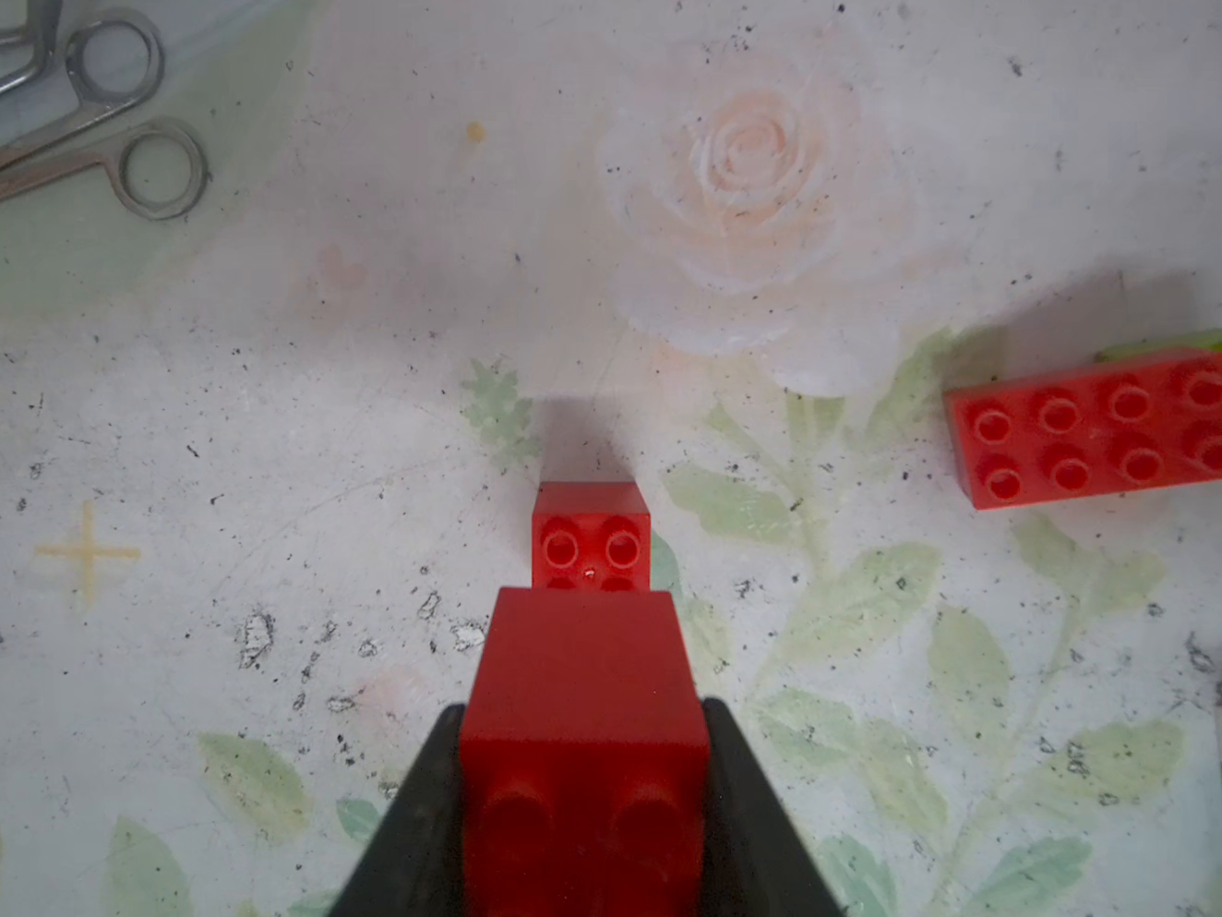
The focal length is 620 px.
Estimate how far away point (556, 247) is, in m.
0.199
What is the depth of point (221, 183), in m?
0.197
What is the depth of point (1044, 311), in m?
0.202
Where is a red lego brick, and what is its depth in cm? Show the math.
Location: (1119, 426)
Edges: (1084, 367), (1106, 493)
Span in pixels = √((1106 − 1084)² + (493 − 367)²) = 128 px
Physical span ≈ 3.4 cm
Distance = focal length × physical span ÷ span in pixels = 620 × 3.4 ÷ 128 = 16.5 cm
